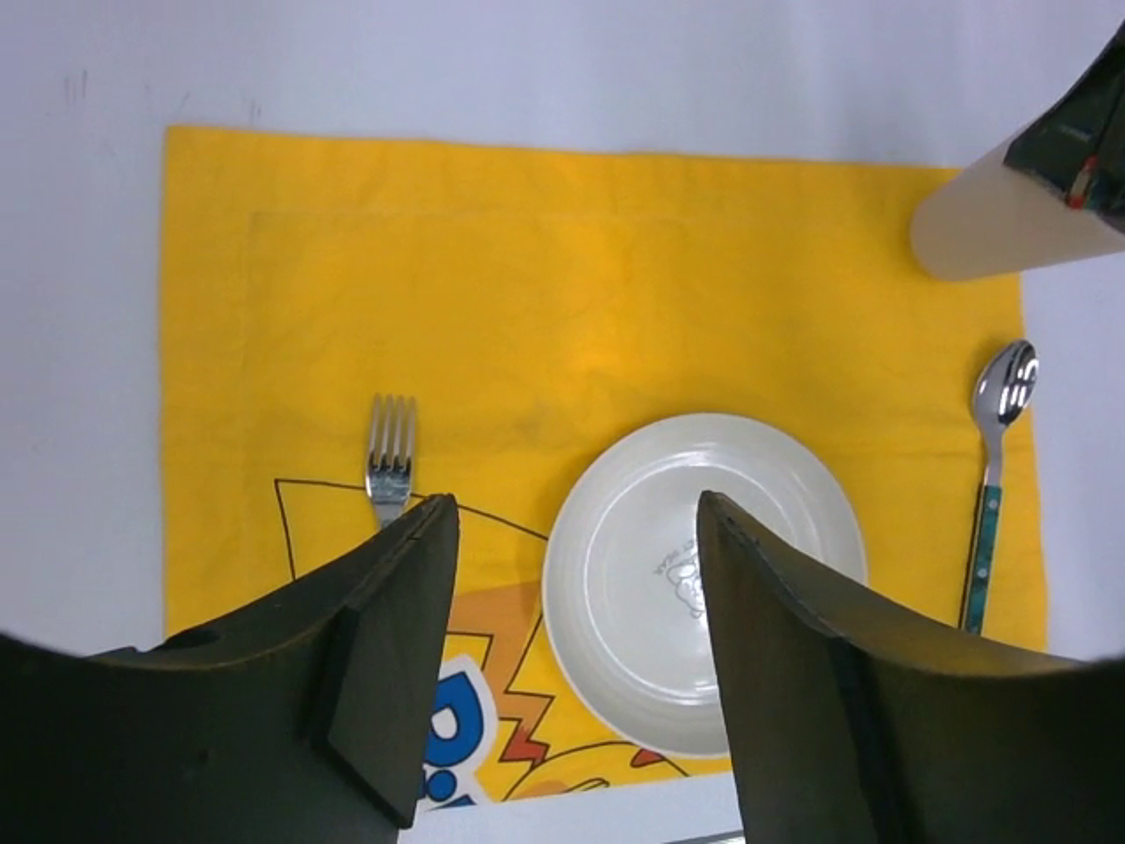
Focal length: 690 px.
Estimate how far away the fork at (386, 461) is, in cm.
39.9
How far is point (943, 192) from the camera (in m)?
0.43
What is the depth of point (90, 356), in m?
0.37
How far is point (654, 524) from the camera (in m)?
0.41
